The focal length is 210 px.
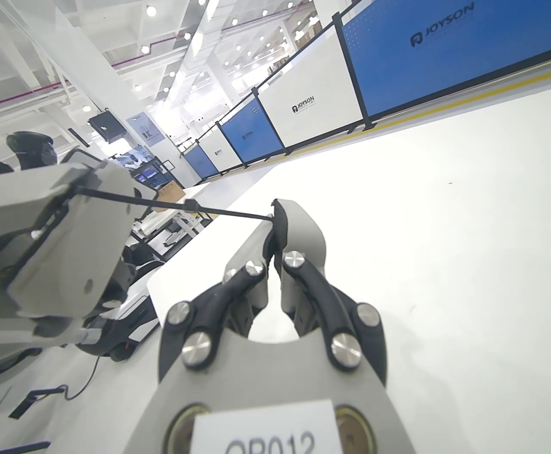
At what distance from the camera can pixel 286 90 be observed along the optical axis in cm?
242.1

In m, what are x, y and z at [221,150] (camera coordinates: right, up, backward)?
(-1.152, 1.330, -3.922)

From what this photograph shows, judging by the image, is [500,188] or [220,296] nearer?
[220,296]

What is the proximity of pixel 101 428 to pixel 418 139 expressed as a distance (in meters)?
1.858

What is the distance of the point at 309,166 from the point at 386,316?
0.449 m

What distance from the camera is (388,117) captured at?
6.919 ft

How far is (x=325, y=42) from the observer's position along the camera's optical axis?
191.0 cm

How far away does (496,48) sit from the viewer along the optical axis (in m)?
1.446

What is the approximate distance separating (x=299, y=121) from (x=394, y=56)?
3.842ft

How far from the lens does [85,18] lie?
13.724 ft

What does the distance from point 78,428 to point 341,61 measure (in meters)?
3.426

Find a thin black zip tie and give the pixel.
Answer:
[224, 212]

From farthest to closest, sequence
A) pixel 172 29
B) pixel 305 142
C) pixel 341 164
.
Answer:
pixel 172 29 > pixel 305 142 > pixel 341 164

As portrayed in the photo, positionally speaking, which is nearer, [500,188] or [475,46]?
[500,188]

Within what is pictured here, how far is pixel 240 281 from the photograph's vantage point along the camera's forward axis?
0.270 feet

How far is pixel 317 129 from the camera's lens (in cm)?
259.6

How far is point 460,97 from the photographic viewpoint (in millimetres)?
1663

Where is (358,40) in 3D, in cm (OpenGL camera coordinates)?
(72.9, 161.2, -178.5)
